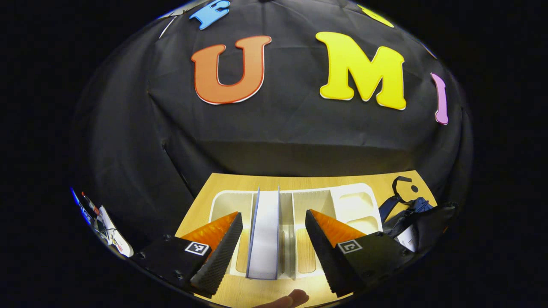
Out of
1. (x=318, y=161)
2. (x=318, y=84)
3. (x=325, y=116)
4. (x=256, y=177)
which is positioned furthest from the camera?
(x=256, y=177)

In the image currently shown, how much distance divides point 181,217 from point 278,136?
2.702ft

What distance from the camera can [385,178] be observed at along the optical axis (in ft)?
1.60

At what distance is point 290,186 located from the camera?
520 millimetres

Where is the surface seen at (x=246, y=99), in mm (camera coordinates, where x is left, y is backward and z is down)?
(88, -401, -212)

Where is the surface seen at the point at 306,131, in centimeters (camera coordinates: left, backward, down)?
(-11.0, -43.9, -9.2)

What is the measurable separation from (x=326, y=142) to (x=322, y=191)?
0.25 meters

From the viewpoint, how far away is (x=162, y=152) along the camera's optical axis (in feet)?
1.72

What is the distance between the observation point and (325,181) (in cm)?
52.7

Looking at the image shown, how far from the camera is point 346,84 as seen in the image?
12.72 inches

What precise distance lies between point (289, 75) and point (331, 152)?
0.33 m

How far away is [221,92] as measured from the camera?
39.2cm

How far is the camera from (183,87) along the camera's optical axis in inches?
14.82

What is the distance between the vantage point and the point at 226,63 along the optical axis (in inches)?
13.17

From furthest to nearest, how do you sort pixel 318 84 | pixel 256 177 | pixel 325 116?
pixel 256 177, pixel 325 116, pixel 318 84

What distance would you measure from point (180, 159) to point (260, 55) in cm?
65.1

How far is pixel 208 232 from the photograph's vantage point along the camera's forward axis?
0.286 feet

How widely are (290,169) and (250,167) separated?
0.17m

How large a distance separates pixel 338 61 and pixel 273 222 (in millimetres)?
484

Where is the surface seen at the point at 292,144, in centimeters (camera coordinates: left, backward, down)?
(-6.6, -47.2, -4.5)

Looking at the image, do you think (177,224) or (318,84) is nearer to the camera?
(318,84)

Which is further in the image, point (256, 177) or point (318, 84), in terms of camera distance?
point (256, 177)

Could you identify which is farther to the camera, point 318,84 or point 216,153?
point 216,153
